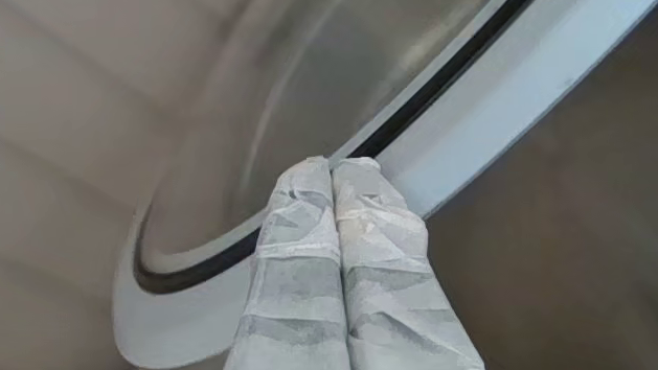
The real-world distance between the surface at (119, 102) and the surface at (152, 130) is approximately 3.0cm.
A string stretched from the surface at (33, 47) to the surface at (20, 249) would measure 13.6cm.
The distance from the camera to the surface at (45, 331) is 47.3cm.
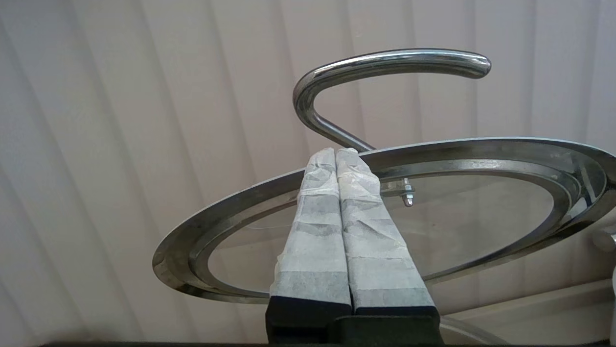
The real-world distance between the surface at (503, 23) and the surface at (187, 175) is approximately 40.4cm.
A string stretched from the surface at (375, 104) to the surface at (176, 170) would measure 25.1cm.
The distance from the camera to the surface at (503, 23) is 35.5cm.
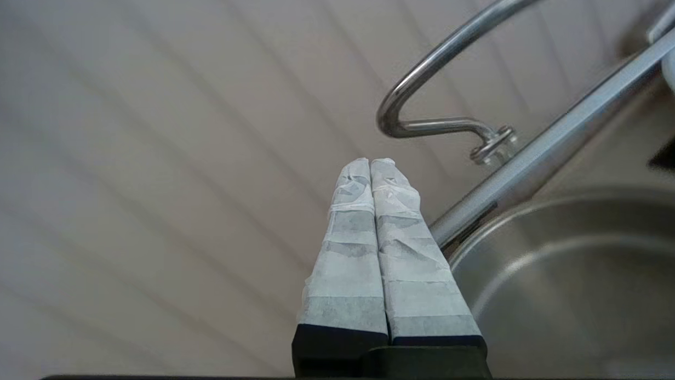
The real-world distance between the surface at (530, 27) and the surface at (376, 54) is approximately 21.1cm.
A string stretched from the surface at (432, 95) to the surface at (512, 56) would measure 12.1cm.
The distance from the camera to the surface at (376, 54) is 39.2cm.
